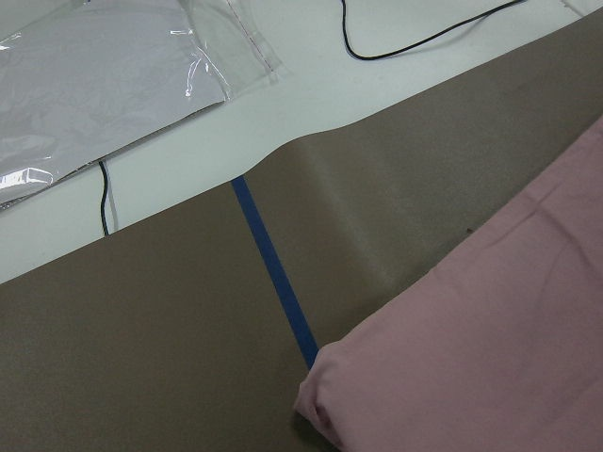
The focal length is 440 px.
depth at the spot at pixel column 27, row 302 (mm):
310
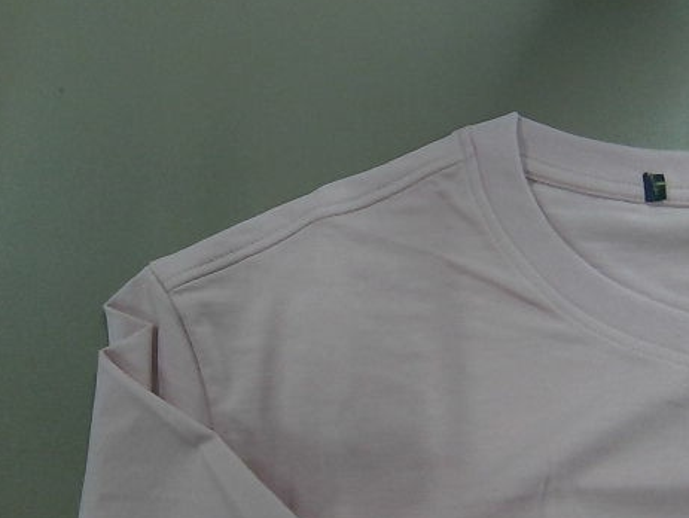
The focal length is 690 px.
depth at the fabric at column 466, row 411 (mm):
235
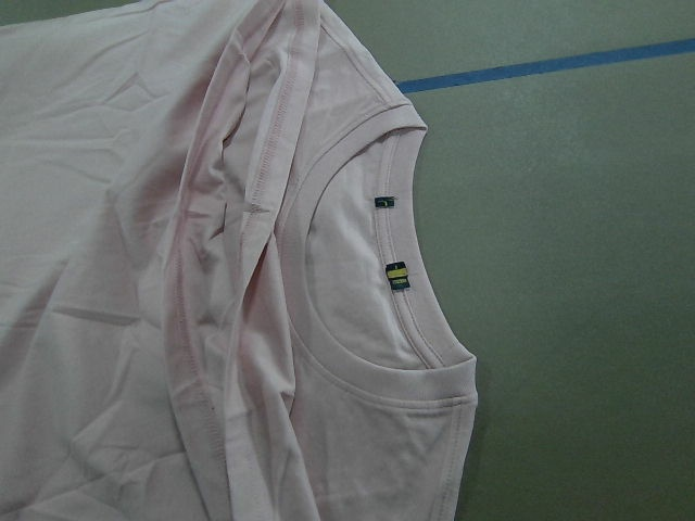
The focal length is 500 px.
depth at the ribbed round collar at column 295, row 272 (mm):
313
